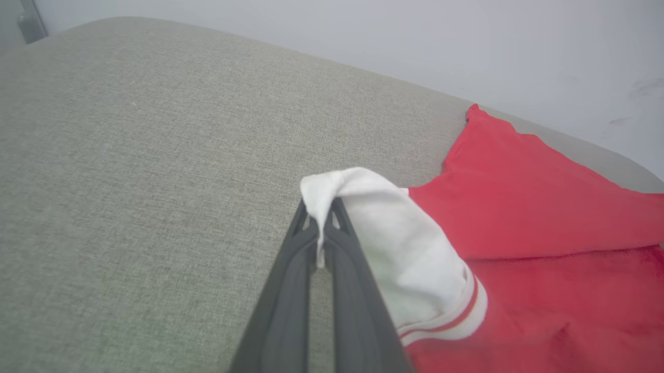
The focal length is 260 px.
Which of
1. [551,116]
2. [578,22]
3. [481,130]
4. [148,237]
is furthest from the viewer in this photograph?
[551,116]

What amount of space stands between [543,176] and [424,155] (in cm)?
17.6

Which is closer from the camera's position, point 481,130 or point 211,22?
point 481,130

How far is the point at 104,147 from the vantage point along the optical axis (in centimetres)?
18.3

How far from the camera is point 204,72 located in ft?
0.928

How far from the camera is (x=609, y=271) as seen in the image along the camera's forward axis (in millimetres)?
235

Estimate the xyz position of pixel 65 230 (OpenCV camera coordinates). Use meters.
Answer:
(-0.156, 0.032, 0.141)

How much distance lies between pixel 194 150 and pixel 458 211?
232 mm

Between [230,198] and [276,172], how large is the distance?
4.2cm

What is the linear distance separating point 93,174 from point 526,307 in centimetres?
32.9

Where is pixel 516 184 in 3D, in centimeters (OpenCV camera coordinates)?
(21.3, 0.9, 28.8)

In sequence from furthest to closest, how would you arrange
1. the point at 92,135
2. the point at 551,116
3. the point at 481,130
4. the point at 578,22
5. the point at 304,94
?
the point at 551,116 > the point at 578,22 > the point at 481,130 > the point at 304,94 > the point at 92,135

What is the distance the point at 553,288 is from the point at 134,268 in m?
0.312

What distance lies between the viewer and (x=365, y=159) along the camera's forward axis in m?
0.241

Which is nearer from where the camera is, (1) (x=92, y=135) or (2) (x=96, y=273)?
(2) (x=96, y=273)

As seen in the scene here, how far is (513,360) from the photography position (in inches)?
6.04

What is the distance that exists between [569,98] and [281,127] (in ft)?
2.425

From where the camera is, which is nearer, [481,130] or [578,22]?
[481,130]

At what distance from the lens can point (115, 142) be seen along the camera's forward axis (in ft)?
0.616

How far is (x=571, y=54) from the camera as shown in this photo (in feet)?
1.751

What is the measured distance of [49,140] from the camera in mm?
177

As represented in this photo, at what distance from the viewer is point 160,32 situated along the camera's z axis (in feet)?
1.112

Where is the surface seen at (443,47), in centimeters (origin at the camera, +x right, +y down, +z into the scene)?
(24.3, -28.3, 54.7)
